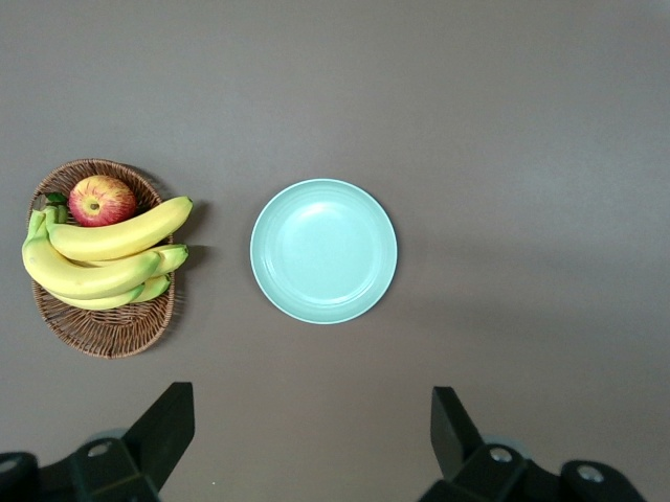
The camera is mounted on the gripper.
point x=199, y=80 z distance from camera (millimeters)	544
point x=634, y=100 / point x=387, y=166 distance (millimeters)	329
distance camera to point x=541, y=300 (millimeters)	568
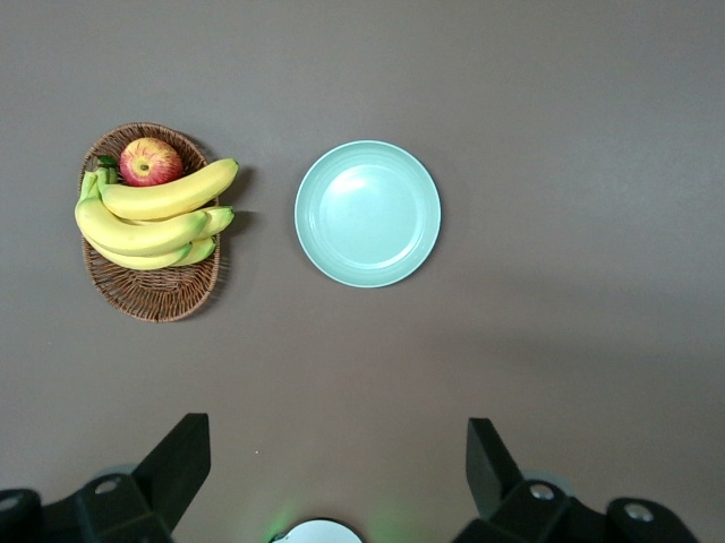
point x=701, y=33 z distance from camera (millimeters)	548
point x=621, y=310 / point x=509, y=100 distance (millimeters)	331
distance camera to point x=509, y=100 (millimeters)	579
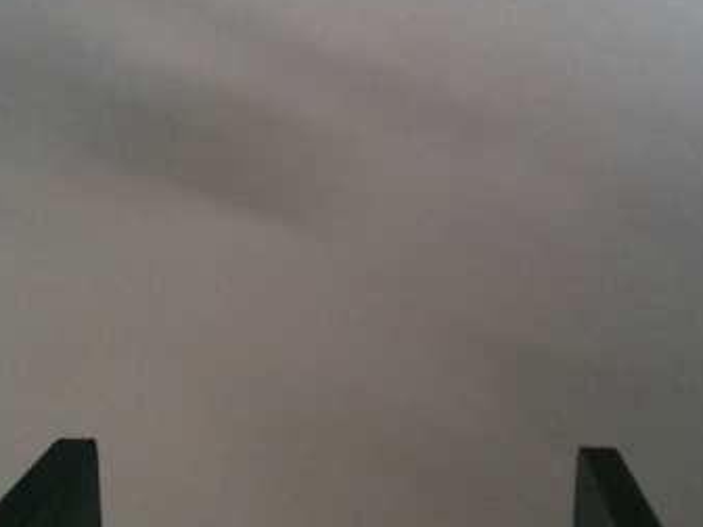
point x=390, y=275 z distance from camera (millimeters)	288
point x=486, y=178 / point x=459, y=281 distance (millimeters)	39
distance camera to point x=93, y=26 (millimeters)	256
